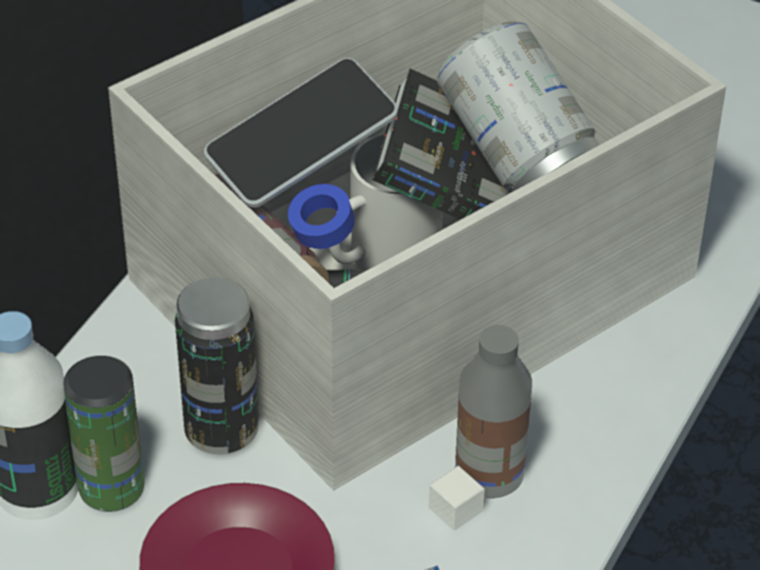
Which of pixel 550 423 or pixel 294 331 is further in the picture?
pixel 550 423

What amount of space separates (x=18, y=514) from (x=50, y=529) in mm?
29

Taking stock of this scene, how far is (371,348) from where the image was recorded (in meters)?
1.623

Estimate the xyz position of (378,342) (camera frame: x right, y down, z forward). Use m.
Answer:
(-0.001, 0.044, 1.625)

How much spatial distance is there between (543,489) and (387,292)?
237mm

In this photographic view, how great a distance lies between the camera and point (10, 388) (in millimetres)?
1588

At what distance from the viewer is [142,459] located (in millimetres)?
1684

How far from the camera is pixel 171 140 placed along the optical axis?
1.674 m

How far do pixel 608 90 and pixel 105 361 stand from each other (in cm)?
51.8

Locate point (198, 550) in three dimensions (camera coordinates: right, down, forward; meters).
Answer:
(-0.142, 0.207, 1.662)

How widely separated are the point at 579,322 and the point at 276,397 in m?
0.272

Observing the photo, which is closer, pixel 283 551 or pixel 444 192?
pixel 283 551

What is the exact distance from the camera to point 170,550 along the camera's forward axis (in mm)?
1653

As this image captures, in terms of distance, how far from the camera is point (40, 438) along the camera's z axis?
162.1 centimetres

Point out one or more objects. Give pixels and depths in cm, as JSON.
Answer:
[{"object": "bottle", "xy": [494, 413], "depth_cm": 163.2}]

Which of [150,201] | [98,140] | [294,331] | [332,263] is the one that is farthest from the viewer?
[98,140]

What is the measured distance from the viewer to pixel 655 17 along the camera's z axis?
2141 millimetres

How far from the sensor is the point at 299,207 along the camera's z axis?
5.770 ft
